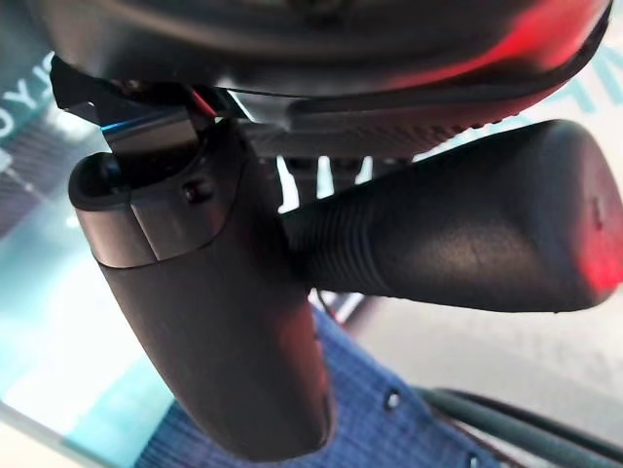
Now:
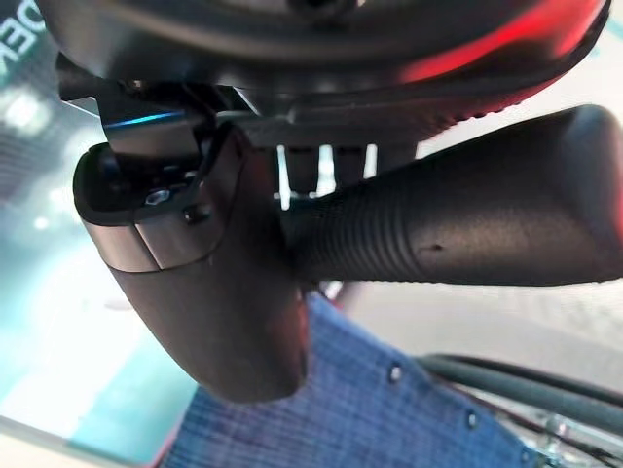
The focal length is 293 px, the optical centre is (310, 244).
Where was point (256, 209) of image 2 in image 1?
on the gripper
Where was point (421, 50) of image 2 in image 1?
on the gripper
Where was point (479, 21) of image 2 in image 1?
on the gripper
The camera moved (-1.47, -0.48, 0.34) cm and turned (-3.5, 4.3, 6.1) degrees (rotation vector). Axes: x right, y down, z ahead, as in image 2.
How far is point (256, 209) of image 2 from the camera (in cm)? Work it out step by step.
Same point in image 1: it moves with the camera, so can't triangulate
Depth ≈ 7.2 cm
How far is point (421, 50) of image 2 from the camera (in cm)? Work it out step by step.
Same point in image 1: it moves with the camera, so can't triangulate
Depth ≈ 4.5 cm
